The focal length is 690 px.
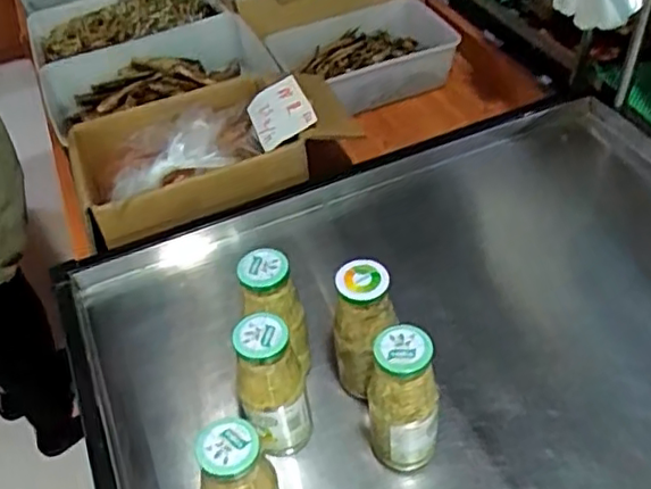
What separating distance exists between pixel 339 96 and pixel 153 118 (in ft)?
1.035

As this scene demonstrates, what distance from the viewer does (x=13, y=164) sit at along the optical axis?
1190mm

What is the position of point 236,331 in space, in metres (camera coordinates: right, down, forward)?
(-0.078, 0.077, 0.611)

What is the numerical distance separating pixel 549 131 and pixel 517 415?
18.11 inches

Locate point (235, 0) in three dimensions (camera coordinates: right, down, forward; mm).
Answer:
(-158, -430, 1223)

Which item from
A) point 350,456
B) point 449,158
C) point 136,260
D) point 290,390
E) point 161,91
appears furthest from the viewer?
point 161,91

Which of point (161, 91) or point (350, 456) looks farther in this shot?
point (161, 91)

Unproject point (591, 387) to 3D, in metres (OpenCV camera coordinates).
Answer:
(0.285, 0.153, 0.743)

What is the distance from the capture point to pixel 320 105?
1.172 meters

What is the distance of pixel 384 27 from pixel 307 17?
0.469ft

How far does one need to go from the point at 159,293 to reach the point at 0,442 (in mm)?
1041

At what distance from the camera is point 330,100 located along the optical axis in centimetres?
117.4

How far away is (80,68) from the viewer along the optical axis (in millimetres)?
1206

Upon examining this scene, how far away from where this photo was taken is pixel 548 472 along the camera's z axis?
669 mm

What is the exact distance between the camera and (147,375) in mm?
797

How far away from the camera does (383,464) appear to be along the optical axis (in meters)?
0.680

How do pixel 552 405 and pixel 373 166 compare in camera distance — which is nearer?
pixel 552 405

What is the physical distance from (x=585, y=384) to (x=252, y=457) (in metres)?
0.397

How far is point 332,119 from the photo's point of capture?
1197 millimetres

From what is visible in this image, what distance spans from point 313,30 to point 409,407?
86.0 centimetres

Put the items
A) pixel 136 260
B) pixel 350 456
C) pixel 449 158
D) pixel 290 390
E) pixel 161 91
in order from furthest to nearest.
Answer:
1. pixel 161 91
2. pixel 449 158
3. pixel 136 260
4. pixel 350 456
5. pixel 290 390

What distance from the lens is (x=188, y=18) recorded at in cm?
128.2
